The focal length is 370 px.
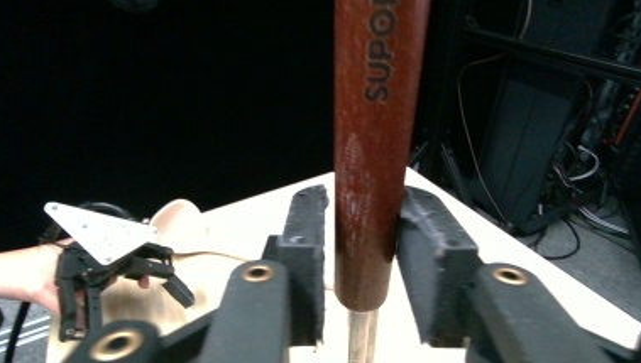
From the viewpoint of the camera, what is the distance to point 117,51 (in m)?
0.948

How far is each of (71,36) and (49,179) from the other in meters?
0.395

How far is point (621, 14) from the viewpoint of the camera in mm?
1343

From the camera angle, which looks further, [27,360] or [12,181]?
[27,360]

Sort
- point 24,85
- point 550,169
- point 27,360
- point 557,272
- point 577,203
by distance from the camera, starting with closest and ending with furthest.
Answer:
point 557,272 < point 24,85 < point 27,360 < point 550,169 < point 577,203

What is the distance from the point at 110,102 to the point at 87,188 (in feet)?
0.888

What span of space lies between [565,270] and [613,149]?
0.584m

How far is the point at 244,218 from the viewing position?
585mm

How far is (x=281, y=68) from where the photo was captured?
1.173 metres

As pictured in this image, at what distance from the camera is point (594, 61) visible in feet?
3.137

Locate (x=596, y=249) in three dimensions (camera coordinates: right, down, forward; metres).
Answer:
(1.116, 0.274, 1.454)

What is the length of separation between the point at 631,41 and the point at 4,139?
2.084 meters

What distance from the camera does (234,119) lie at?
3.861ft

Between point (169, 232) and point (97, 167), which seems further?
point (97, 167)

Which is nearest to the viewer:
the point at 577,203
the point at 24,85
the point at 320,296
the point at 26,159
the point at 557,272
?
the point at 320,296

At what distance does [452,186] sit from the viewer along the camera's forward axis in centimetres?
163.2

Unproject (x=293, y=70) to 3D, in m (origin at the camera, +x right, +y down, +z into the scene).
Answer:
(-0.086, -0.360, 1.193)

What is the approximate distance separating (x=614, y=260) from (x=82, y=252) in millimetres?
1748

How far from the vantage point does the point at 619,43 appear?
141.3 cm

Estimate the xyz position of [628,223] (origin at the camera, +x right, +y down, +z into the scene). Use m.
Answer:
(1.222, 0.168, 1.425)

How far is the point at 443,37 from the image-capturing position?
1316 mm

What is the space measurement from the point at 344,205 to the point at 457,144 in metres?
1.575

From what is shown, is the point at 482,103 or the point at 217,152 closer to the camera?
the point at 217,152
